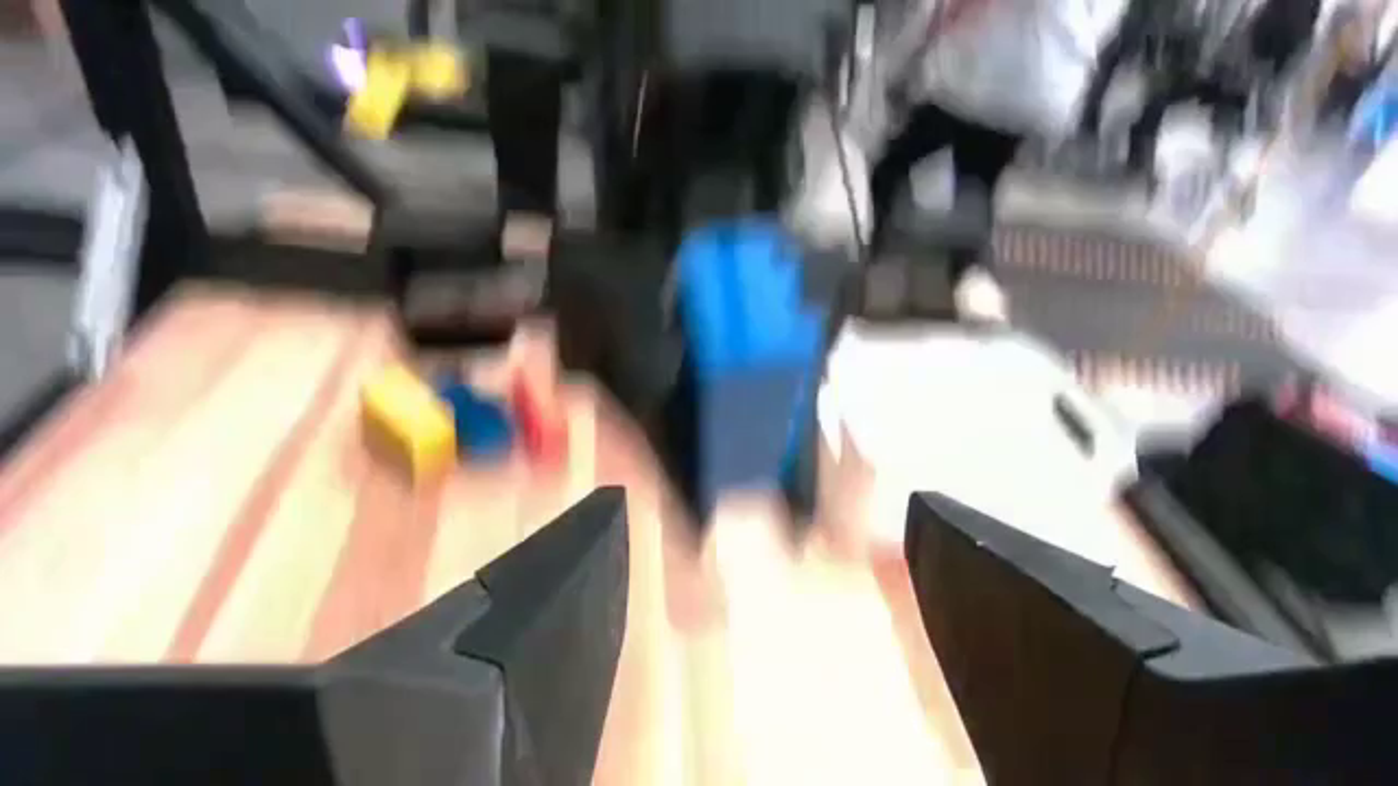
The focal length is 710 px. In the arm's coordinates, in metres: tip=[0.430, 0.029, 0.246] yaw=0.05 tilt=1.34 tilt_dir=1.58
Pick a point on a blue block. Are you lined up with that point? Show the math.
Blue block: pixel (743, 359)
Spot straight below the gripper: below the image
Offset right in the image ~ -0.006 m
Offset up in the image ~ 0.033 m
Image right, in the arm's axes = (cos(yaw), sin(yaw)) = (cos(0.05), sin(0.05)) = (0.999, 0.050)
Image up, in the arm's axes = (-sin(yaw), cos(yaw)) = (-0.050, 0.999)
Move = offset right * image right + offset up * image up = -0.006 * (0.999, 0.050) + 0.033 * (-0.050, 0.999) = (-0.008, 0.033) m
Goal = tip + move = (0.430, 0.029) + (-0.008, 0.033) = (0.422, 0.062) m
Distance to move = sqrt((-0.008)**2 + 0.033**2) = 0.034 m
Lined up (within 0.02 m)? 0.034 >= 0.02, so no
